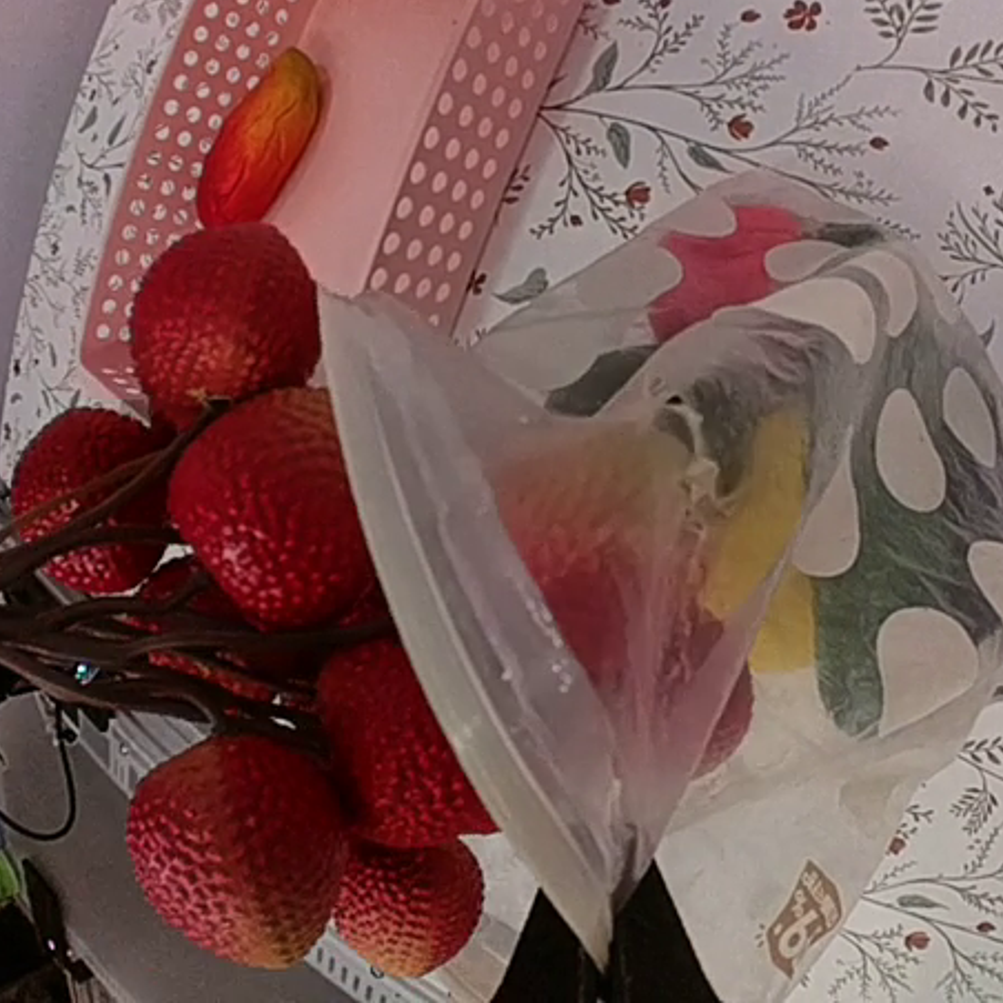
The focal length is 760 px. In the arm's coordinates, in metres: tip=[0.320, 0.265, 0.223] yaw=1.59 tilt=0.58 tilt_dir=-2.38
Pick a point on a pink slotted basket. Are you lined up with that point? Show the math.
Pink slotted basket: pixel (413, 143)
Going straight down, the gripper lands at: (819, 581)
Gap right in the picture ~ -0.128 m
Gap up in the picture ~ 0.170 m
Picture right, in the arm's axes = (cos(yaw), sin(yaw)) = (cos(1.59), sin(1.59)) = (-0.019, 1.000)
Picture up, in the arm's axes = (-sin(yaw), cos(yaw)) = (-1.000, -0.019)
Move = gap right * picture right + gap up * picture up = -0.128 * (-0.019, 1.000) + 0.170 * (-1.000, -0.019) = (-0.168, -0.131) m
New position = tip + move = (0.320, 0.265) + (-0.168, -0.131) = (0.152, 0.134) m
Distance to move = sqrt((-0.168)**2 + (-0.131)**2) = 0.213 m
Lined up (within 0.02 m)? 0.213 >= 0.02, so no
